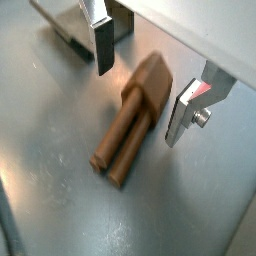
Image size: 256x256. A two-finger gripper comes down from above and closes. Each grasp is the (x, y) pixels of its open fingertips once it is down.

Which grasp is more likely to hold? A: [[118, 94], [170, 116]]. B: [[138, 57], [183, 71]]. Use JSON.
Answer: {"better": "A", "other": "misses"}

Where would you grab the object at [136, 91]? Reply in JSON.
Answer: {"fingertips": [[113, 106], [165, 126]]}

